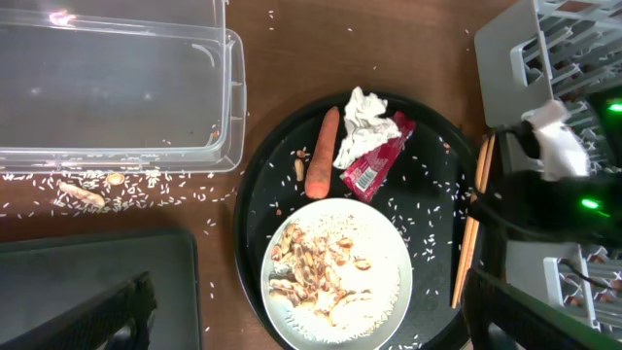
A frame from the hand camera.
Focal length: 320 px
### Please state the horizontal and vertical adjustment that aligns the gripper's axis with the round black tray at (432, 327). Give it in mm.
You'd move 159mm right and 286mm down.

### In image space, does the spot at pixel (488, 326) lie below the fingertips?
Yes.

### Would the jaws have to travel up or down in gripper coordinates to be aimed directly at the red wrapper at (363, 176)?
Move down.

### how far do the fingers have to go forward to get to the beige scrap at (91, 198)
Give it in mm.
234mm forward.

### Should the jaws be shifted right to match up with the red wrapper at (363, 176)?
yes

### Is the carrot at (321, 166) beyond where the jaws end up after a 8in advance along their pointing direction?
yes

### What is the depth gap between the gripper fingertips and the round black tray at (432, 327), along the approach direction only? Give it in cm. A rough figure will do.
Approx. 21cm.

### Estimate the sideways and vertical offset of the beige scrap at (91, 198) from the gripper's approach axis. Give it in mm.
It's 248mm left and 107mm down.

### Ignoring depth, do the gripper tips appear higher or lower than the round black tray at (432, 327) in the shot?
In the shot, the gripper tips appear higher than the round black tray at (432, 327).

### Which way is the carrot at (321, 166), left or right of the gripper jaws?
It's right for the carrot at (321, 166).

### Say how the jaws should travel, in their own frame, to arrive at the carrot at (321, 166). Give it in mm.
Move 12mm right, 88mm down and 281mm forward.

